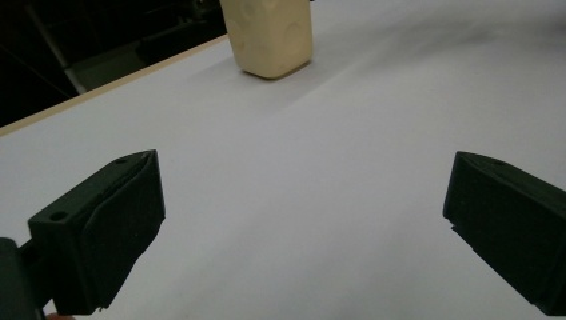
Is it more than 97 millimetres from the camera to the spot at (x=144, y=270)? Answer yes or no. yes
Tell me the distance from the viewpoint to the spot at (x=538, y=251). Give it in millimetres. 65 millimetres
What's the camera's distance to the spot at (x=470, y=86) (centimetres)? 28.3 centimetres
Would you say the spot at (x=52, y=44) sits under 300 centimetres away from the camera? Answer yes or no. yes
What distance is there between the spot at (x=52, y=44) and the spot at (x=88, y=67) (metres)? 0.174 metres
